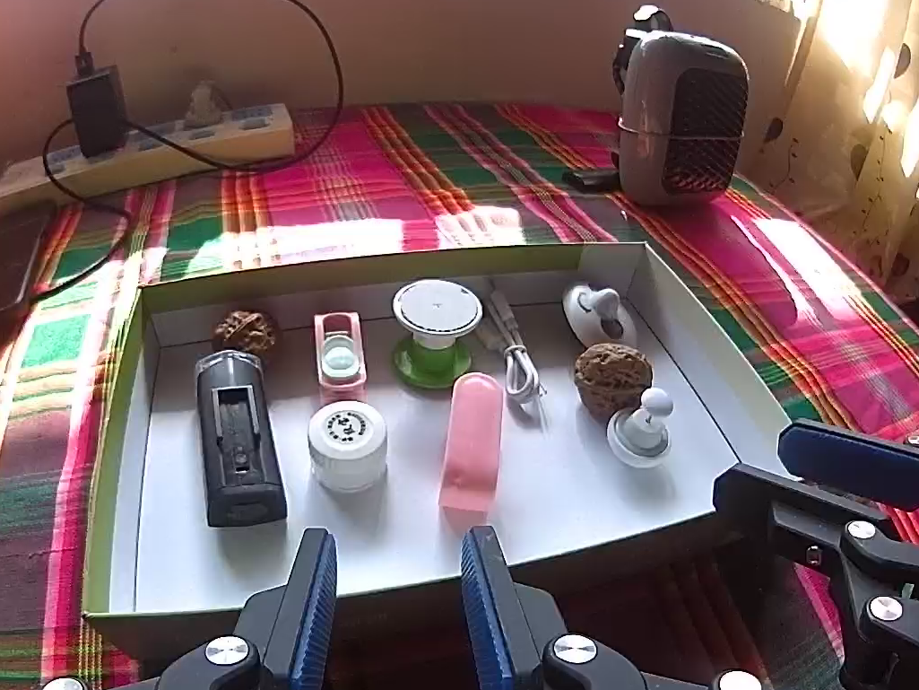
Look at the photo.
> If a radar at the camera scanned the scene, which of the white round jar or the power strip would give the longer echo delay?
the power strip
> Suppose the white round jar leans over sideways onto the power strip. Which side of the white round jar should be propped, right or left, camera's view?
left
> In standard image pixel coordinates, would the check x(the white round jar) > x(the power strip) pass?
yes
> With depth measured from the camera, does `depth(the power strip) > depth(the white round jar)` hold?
yes
